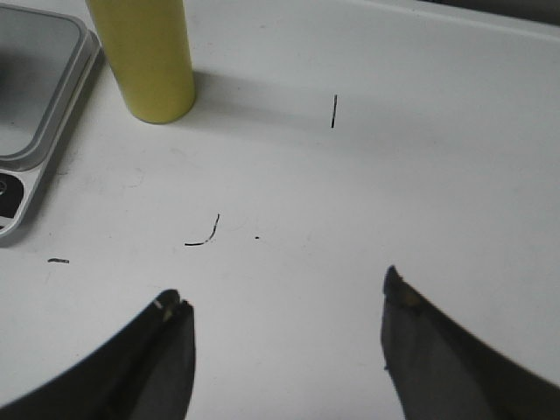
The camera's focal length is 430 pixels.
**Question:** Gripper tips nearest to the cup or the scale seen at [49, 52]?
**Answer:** cup

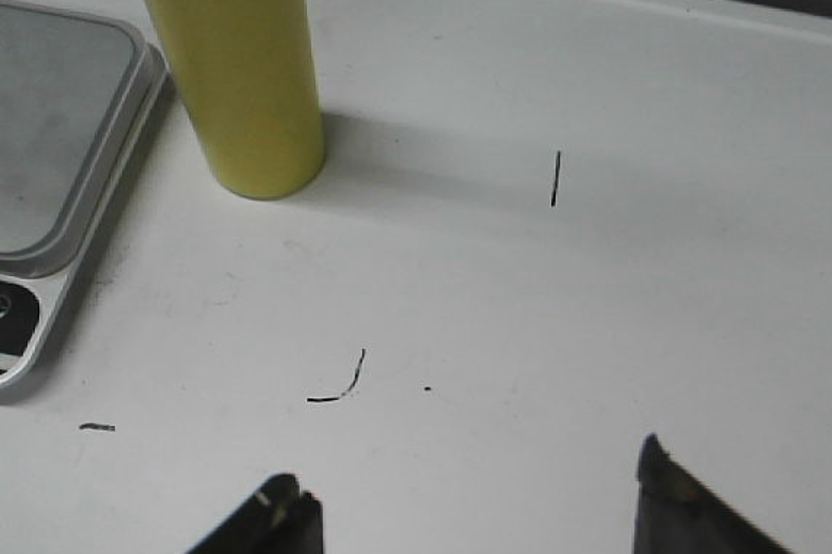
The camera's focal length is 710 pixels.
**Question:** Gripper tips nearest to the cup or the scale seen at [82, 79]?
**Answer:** cup

